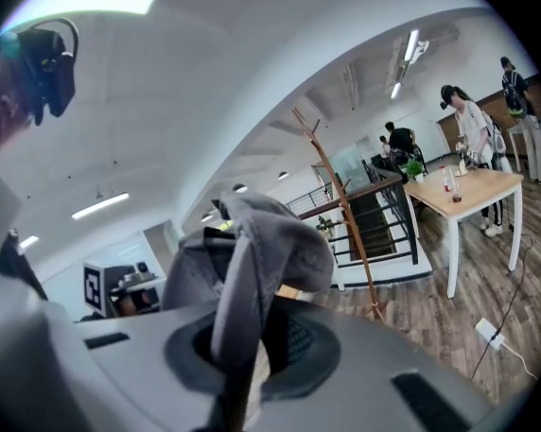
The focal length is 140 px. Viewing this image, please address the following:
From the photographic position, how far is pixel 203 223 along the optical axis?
6.788 metres

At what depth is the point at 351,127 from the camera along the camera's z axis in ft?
17.297

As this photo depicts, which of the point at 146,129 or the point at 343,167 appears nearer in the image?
the point at 146,129

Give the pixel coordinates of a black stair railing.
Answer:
(382, 225)

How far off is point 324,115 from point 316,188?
3.624m

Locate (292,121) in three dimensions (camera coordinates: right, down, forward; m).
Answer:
(0.816, -3.324, 4.555)

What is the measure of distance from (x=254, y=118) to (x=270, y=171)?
581.8cm

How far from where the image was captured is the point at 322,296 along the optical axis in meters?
1.491

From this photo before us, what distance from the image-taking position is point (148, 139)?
2.096 metres

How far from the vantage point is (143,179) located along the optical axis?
286.3 centimetres

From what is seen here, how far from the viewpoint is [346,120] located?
5.159m

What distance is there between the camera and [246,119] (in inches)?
61.39

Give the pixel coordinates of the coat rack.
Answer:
(349, 218)

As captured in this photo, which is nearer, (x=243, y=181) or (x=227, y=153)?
(x=227, y=153)

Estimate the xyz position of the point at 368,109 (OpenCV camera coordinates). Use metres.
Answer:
(3.975, -4.311, 4.469)

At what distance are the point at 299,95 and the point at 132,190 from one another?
4231 millimetres

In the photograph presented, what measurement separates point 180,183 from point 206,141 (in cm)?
162.9

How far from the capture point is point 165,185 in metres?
3.415

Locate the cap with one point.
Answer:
(258, 256)

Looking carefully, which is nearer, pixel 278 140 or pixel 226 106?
pixel 226 106
